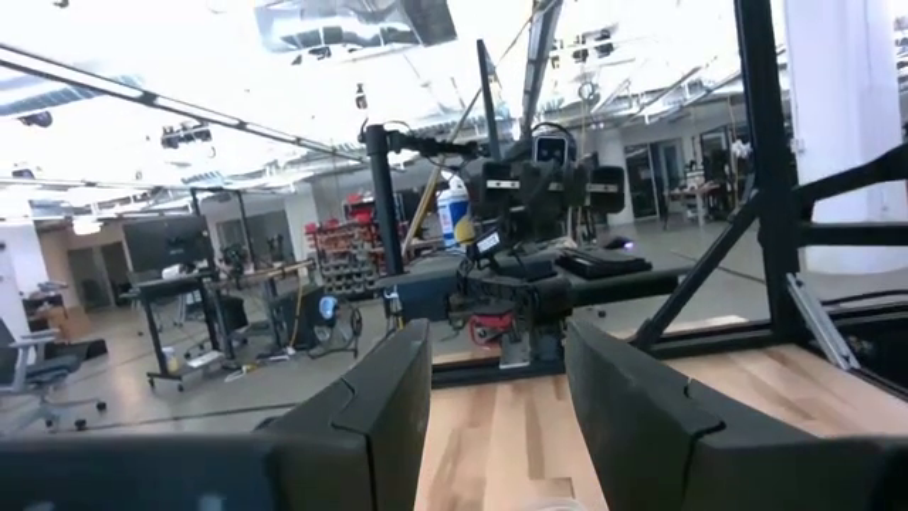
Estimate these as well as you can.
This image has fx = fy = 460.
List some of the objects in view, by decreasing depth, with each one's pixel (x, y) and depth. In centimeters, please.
- white column: [301, 209]; 489.3 cm
- cardboard box: [73, 322]; 470.3 cm
- white column: [20, 236]; 455.4 cm
- white column: [13, 315]; 395.7 cm
- red storage bin rack: [348, 260]; 391.4 cm
- black standing desk: [277, 324]; 375.6 cm
- black monitor: [156, 244]; 374.6 cm
- blue fan: [328, 305]; 371.4 cm
- black standing desk: [149, 291]; 365.6 cm
- black office chair: [17, 378]; 345.1 cm
- white column: [844, 98]; 304.3 cm

